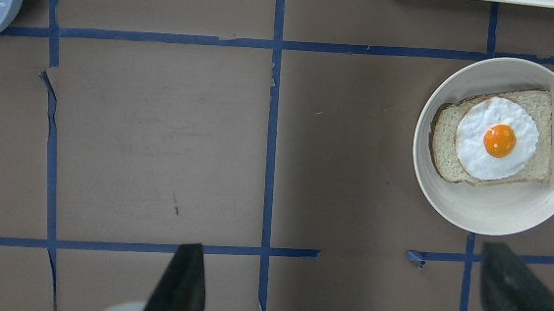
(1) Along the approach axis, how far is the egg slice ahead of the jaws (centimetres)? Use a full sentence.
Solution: The approach depth from the fingertips to the egg slice is about 33.4 cm.
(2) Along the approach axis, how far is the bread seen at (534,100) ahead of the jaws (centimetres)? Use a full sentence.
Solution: The approach depth from the fingertips to the bread is about 34.9 cm.
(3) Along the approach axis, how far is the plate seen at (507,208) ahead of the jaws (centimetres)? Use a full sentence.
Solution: The approach depth from the fingertips to the plate seen at (507,208) is about 35.7 cm.
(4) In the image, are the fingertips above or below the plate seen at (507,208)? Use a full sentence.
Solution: In the image, the fingertips are below the plate seen at (507,208).
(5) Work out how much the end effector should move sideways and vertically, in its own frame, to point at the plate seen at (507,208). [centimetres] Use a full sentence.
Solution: It's 22.1 cm to the right and 11.8 cm down in the gripper's frame.
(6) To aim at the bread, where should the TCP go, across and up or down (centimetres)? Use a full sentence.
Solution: Getting the TCP in line with the bread takes 24.1 cm to the right and 0.9 cm up.
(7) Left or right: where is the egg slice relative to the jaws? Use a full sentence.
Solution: Relative to the end effector, the egg slice falls on the right.
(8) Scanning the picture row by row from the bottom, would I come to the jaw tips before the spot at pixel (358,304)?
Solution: No.
